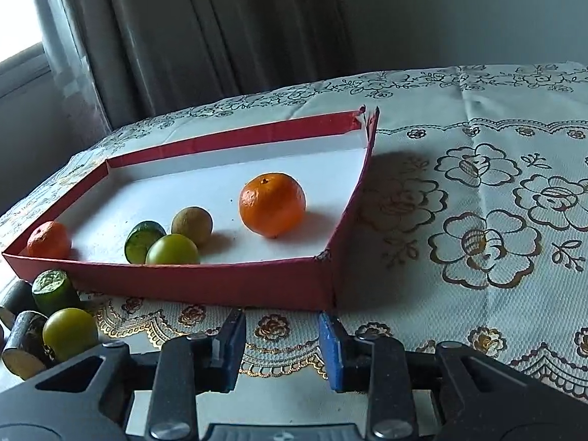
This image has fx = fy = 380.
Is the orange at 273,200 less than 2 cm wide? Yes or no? No.
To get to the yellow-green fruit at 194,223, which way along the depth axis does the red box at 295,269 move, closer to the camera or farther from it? farther
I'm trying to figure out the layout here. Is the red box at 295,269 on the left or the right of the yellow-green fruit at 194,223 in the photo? right
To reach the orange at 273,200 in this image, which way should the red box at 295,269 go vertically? up
